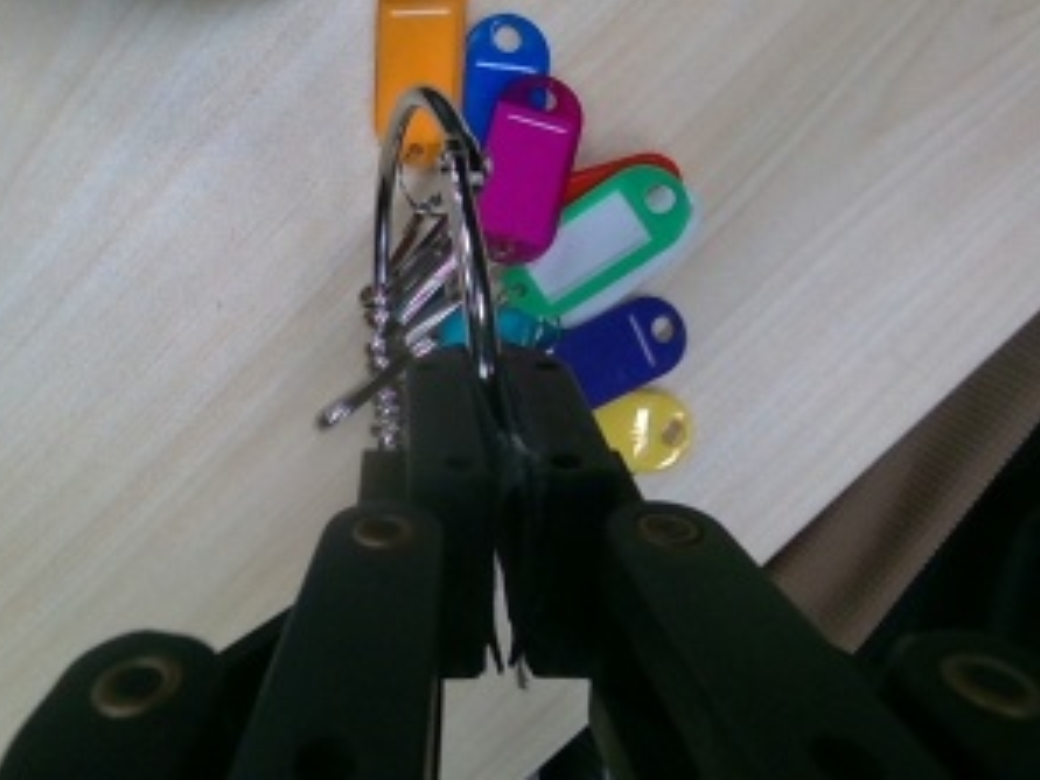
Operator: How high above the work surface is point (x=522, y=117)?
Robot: 1.7cm
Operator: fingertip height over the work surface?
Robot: 8.7cm
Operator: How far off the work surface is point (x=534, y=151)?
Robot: 1.8cm
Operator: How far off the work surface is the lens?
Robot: 19.6cm
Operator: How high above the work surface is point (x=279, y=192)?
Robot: 0.0cm
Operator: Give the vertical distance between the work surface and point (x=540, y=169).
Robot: 1.8cm
